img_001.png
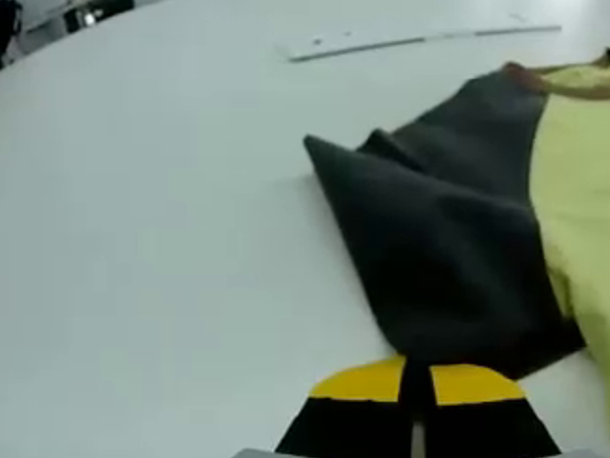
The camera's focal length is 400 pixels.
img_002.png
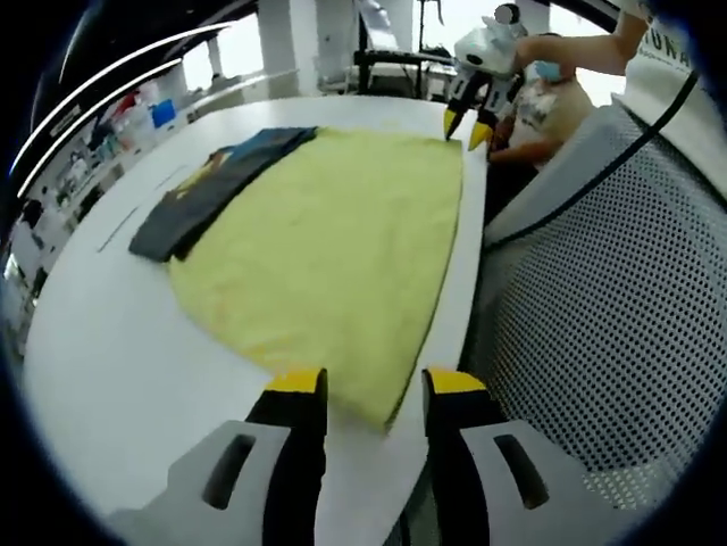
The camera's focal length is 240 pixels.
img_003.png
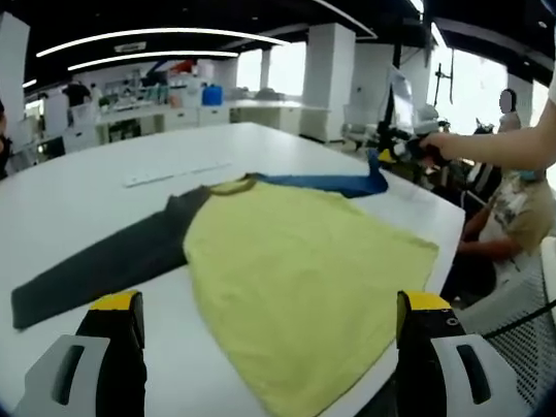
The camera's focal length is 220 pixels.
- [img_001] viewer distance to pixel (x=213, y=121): 0.28 m
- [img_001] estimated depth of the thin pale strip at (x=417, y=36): 0.33 m
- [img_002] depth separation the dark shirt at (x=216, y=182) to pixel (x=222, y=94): 1.47 m
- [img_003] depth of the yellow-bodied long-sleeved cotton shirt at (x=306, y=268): 0.28 m
